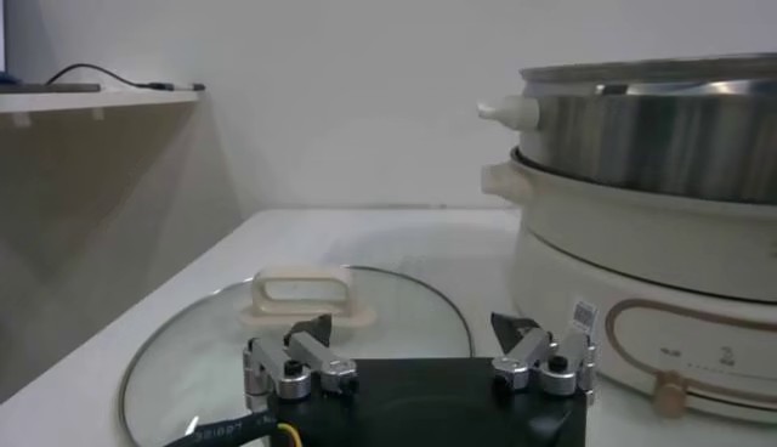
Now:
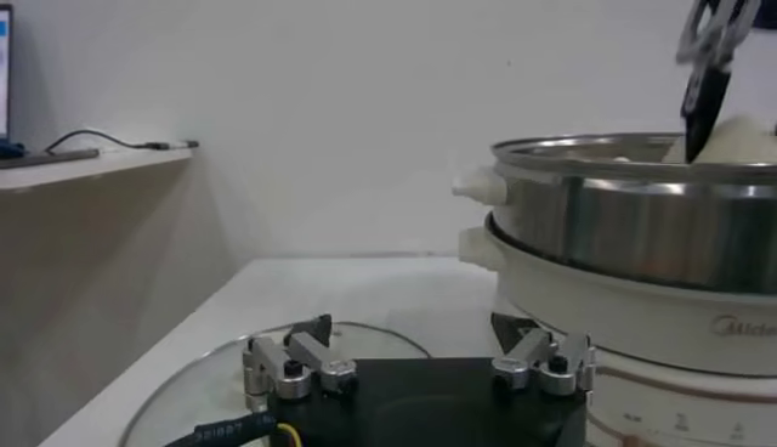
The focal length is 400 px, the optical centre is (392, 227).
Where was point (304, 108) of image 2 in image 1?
[314, 48]
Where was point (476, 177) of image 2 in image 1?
[504, 102]
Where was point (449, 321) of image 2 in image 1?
[464, 267]
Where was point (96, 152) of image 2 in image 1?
[97, 87]
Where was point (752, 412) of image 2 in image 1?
out of view
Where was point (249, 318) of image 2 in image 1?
[258, 262]
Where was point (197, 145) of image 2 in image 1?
[203, 88]
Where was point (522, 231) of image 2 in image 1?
[555, 154]
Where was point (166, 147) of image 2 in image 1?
[171, 88]
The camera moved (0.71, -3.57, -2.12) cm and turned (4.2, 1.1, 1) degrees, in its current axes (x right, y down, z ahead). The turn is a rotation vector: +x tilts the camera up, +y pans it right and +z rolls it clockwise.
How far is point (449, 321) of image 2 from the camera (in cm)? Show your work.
Same point in image 1: (464, 267)
Lens distortion: small
Without the rotation = (464, 267) rotated by (-4.2, -1.1, -1) degrees = (458, 295)
Disparity in y = 295 - 321 = -26 px
Pixels from centre = 295 - 227 = 68 px
Depth = (focal length · move down - pixels from centre · move ahead) / disparity = (400 · (-3.57) - 68 · (-2.12)) / (-26) = (-1428 - (-144.16)) / (-26) = -1283.84 / (-26) = 49.4 cm
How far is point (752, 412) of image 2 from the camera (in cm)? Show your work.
Same point in image 1: out of view, so can't triangulate
Estimated depth ≈ 24.0 cm
